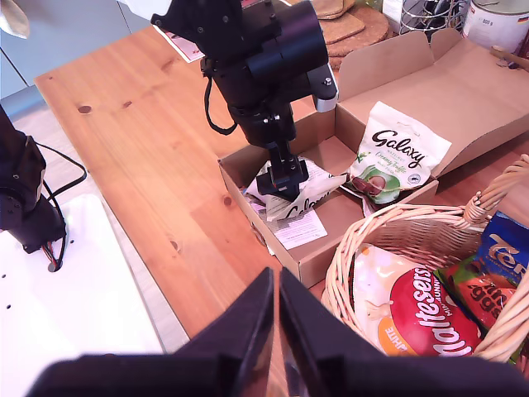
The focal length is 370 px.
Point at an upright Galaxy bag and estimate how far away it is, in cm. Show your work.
Location: (394, 158)
Opposite edges: (362, 139), (425, 181)
Size in pixels = √((425 − 362)² + (181 − 139)²) = 76 px
Actual size ≈ 10.2 cm
Depth = focal length × actual size / size in pixels = 370 × 10.2 / 76 = 49.7 cm
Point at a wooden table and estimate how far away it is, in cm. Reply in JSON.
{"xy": [133, 133], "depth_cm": 67.3}
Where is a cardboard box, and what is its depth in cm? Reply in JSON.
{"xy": [307, 263], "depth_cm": 40.0}
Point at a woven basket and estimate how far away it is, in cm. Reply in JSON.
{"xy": [357, 240], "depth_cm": 34.9}
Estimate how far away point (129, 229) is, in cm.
53.8
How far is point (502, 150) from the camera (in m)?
0.554
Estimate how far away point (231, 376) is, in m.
0.064
